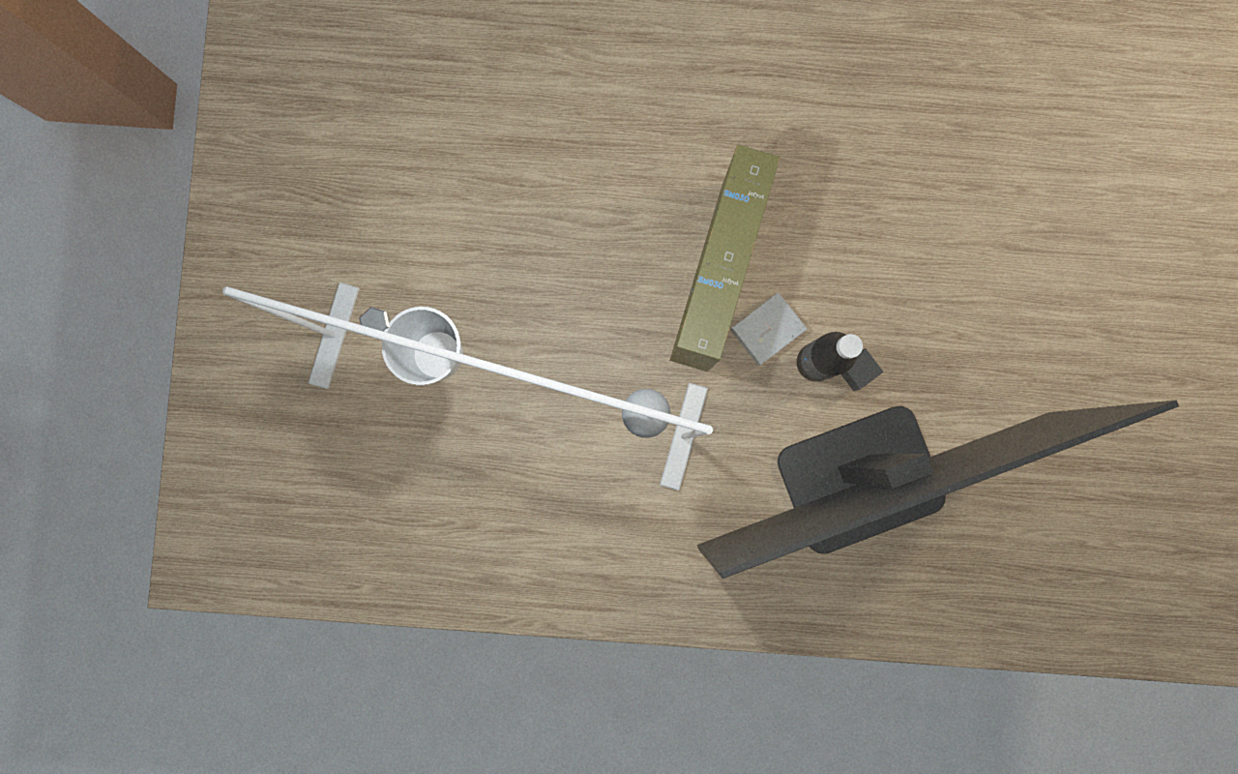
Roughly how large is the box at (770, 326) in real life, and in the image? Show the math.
Real size ~ 9.2 cm
Edges: (744, 348), (792, 310)
Size in the image = sqrt((792 - 744)**2 + (348 - 310)**2) = 61 px
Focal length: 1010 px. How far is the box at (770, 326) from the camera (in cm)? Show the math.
Distance = focal length * real size / size in the image = 1010 * 9.2 / 61 = 152.3 cm
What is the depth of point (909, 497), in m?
1.120
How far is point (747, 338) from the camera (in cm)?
150.1
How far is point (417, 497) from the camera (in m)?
1.513
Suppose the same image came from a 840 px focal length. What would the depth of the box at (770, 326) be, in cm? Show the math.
Distance = focal length * real size / size in the image = 840 * 9.2 / 61 = 126.7 cm
